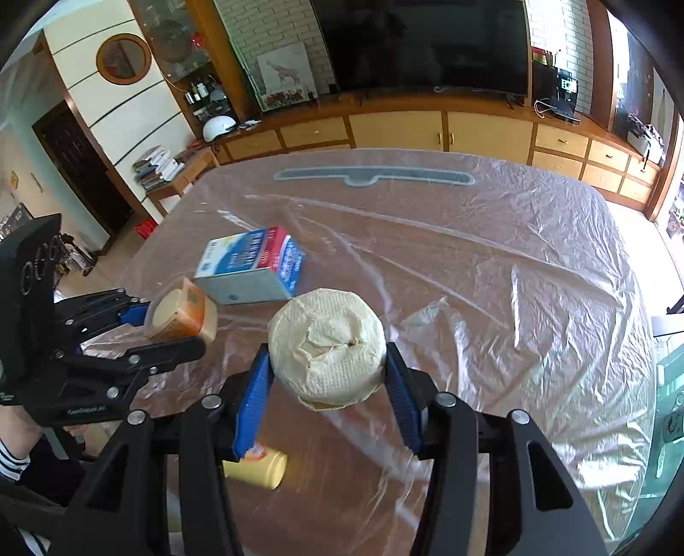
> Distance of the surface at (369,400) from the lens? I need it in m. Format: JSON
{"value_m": 0.159}
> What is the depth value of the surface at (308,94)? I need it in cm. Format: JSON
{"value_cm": 143.0}
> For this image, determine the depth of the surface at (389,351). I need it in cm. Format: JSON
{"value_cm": 10.8}
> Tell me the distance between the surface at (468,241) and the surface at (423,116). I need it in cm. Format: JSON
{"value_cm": 140.2}
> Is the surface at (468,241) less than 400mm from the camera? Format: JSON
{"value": true}
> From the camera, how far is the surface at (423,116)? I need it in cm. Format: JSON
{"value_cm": 118.0}
